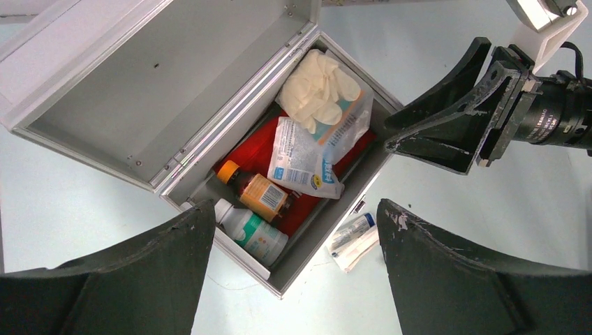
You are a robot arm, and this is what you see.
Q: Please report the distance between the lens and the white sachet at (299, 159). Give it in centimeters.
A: 37.9
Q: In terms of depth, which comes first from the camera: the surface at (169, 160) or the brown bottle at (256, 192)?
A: surface at (169, 160)
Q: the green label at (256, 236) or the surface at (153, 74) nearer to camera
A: surface at (153, 74)
